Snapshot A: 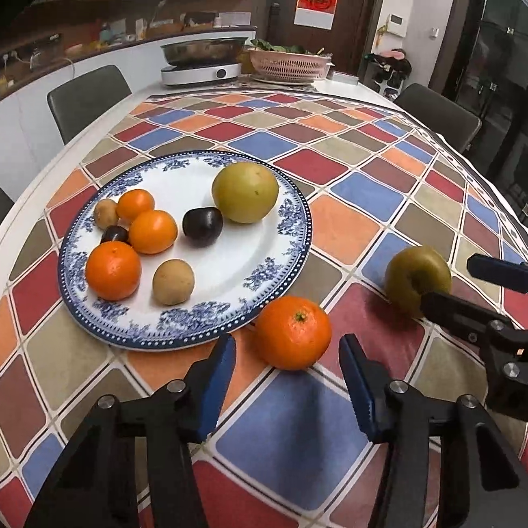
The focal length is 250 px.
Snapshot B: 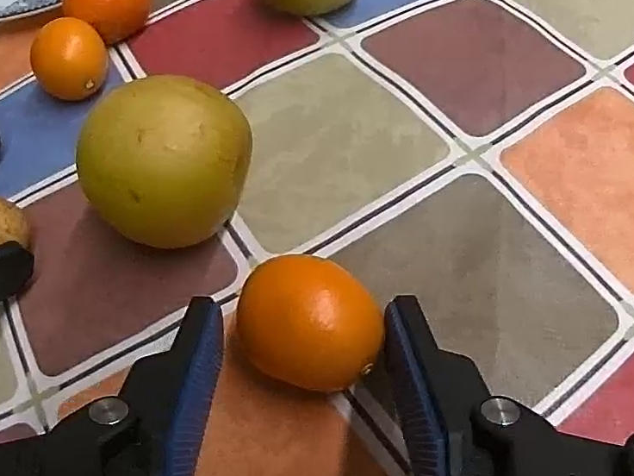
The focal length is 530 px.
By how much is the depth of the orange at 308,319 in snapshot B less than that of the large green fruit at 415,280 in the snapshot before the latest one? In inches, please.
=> 1.3 in
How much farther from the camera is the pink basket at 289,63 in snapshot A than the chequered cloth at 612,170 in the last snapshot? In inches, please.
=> 12.5 in
